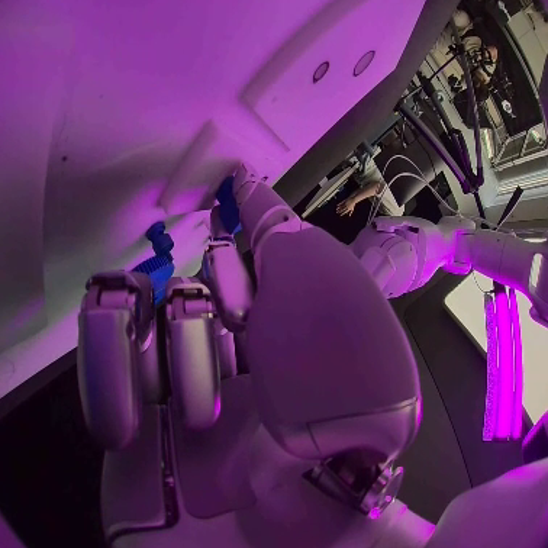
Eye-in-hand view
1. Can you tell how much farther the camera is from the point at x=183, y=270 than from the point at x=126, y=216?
16.3 centimetres
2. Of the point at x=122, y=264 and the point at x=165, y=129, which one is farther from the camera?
the point at x=122, y=264
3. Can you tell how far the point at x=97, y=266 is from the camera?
8.9 centimetres
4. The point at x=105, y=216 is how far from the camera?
6.9 centimetres
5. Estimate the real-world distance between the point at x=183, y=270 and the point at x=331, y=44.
25.0 centimetres
